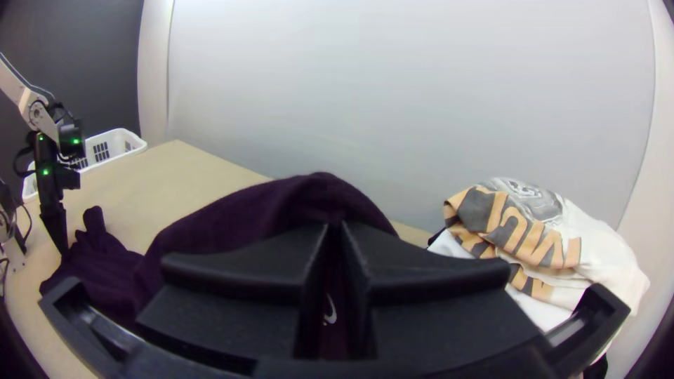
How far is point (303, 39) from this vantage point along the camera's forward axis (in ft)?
1.906

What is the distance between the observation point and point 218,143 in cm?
84.3

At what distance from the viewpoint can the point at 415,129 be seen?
531 mm

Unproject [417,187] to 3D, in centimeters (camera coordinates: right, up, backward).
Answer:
(19.5, -6.4, -56.6)

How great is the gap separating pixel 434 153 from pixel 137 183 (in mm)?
737

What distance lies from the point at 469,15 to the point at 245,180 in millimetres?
652

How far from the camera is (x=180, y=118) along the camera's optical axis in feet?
3.106

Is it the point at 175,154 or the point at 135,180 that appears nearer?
the point at 135,180

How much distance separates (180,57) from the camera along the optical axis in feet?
2.768

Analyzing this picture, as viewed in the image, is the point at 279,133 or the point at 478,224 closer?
the point at 478,224

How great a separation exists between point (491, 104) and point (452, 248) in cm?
35.2

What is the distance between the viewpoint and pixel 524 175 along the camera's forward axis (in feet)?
1.436

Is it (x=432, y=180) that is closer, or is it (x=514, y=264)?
(x=514, y=264)

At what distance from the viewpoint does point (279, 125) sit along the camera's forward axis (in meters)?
0.694

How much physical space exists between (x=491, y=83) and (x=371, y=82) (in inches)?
11.01

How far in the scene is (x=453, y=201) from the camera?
0.258 m

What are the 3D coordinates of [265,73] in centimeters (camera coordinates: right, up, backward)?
(-21.4, 26.1, -66.3)

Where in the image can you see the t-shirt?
[232,218]
